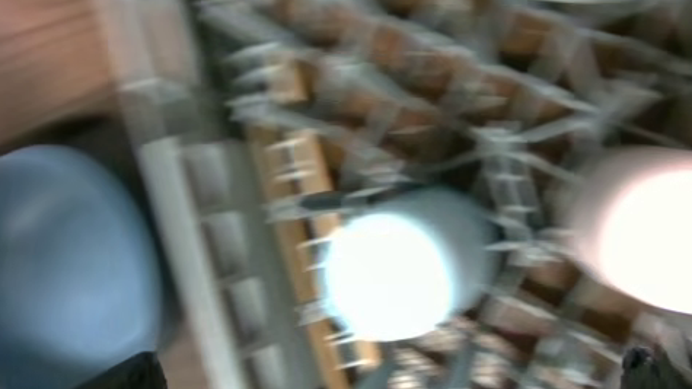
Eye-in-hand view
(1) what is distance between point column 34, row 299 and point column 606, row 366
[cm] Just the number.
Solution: 44.0
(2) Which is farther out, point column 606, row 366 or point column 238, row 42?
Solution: point column 238, row 42
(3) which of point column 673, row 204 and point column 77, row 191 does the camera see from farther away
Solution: point column 77, row 191
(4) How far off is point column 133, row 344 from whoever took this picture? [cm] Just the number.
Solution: 38.0
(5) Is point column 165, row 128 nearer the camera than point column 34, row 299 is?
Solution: Yes.
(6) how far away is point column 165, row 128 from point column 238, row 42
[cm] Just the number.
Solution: 10.6
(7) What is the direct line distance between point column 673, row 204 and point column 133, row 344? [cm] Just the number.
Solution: 37.8
